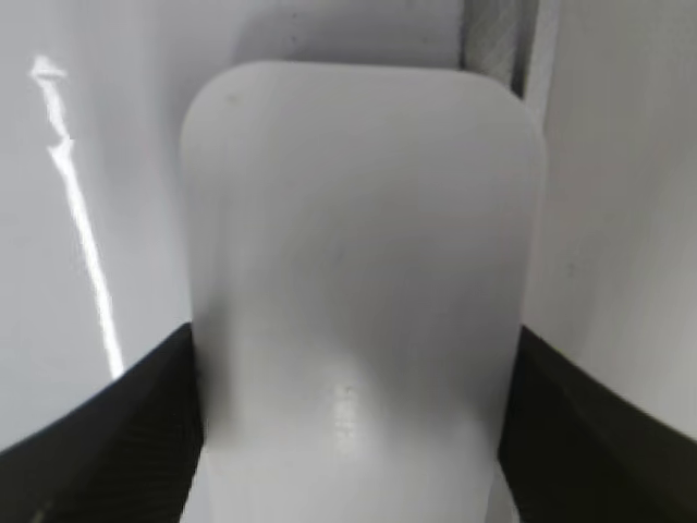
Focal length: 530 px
Looking through the camera, the spot at pixel (317, 157) is about 0.090 m away.
In camera coordinates, the spot at pixel (391, 471) has a depth of 0.111 m.
The spot at pixel (169, 141) and the spot at pixel (261, 417) are 0.067 m apart.
The spot at pixel (169, 141) has a depth from the camera of 0.127 m.
The spot at pixel (543, 351) sits 0.101 m from the camera.
A straight line from the spot at pixel (303, 482) to the spot at pixel (543, 351) would be 0.056 m long.
